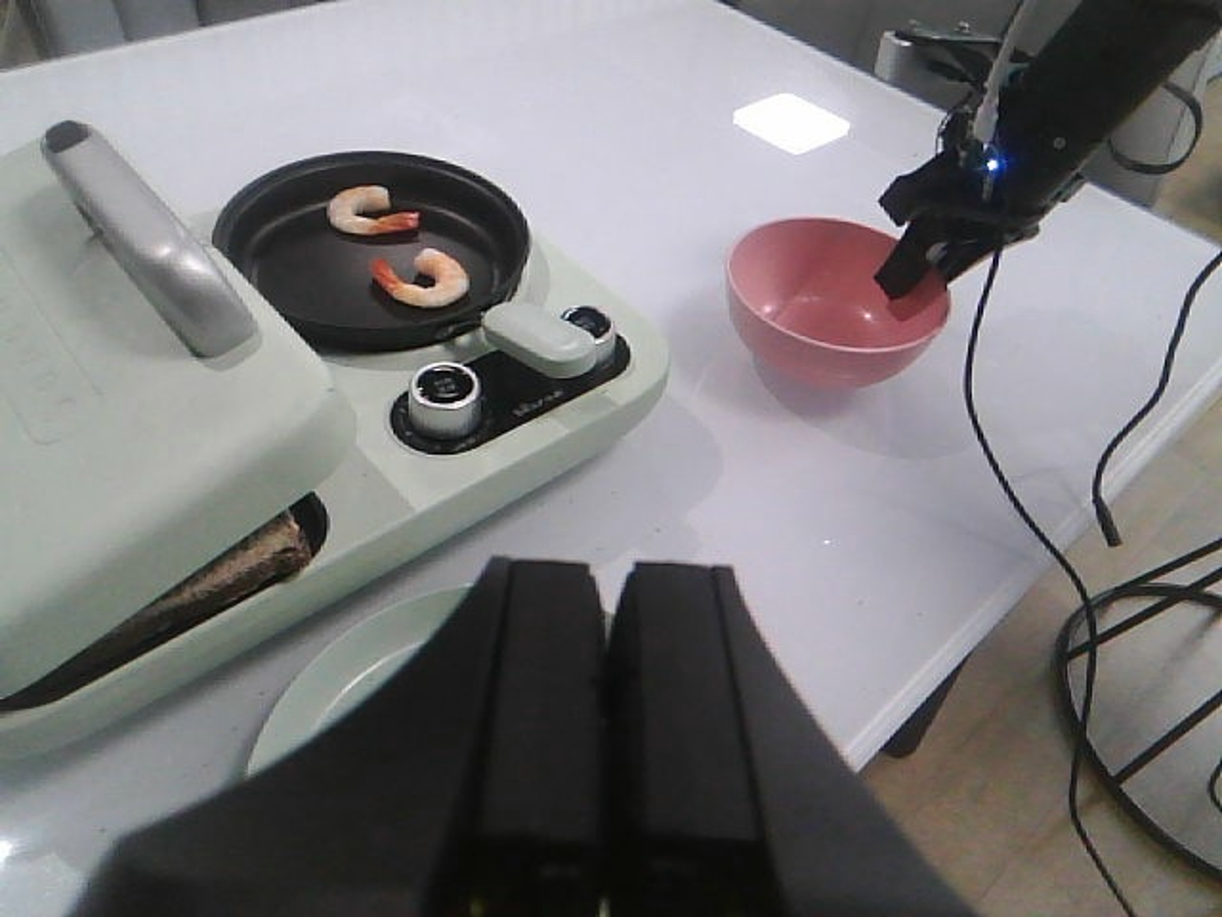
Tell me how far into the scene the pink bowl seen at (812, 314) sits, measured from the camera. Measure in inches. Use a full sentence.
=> Relative to the camera, the pink bowl seen at (812, 314) sits at a depth of 24.1 inches.
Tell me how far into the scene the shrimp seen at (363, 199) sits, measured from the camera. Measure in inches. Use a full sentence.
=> Relative to the camera, the shrimp seen at (363, 199) sits at a depth of 22.1 inches.
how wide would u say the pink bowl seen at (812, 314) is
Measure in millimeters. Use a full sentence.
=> The span of the pink bowl seen at (812, 314) from edge to edge is 135 millimeters.
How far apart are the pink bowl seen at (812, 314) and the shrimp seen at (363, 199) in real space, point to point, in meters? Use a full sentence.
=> Measured in 3D, the distance from the pink bowl seen at (812, 314) to the shrimp seen at (363, 199) is 0.291 meters.
